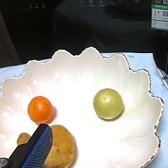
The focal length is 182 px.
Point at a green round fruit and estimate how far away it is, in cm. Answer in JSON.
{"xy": [108, 107], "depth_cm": 26.9}
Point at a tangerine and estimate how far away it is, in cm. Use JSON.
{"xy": [40, 109], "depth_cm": 27.7}
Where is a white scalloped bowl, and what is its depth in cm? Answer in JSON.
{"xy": [123, 153], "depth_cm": 23.7}
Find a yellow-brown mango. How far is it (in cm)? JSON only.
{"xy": [61, 152], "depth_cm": 22.1}
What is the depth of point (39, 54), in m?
0.649
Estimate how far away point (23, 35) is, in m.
0.606
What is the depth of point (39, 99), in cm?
28.4
